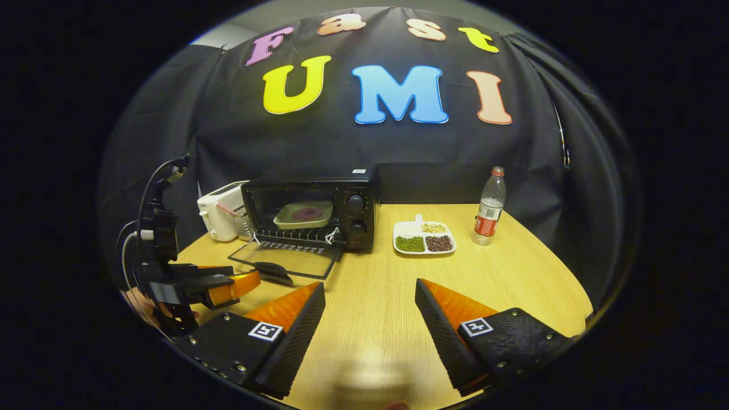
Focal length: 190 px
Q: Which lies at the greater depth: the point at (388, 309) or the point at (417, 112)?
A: point at (417, 112)
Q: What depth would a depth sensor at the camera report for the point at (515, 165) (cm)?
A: 52.2
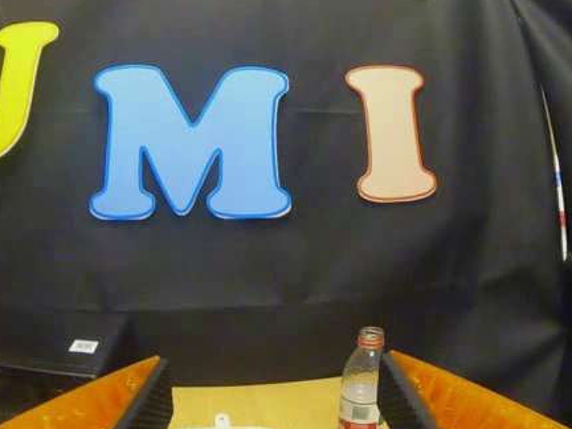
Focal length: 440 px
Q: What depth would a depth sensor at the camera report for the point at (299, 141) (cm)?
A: 69.9
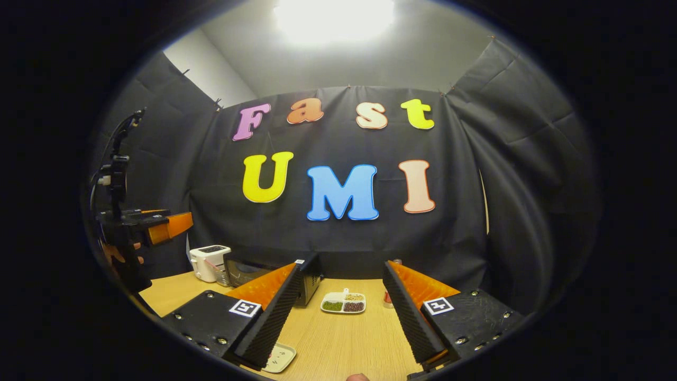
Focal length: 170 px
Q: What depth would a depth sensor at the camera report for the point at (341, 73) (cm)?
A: 167.3
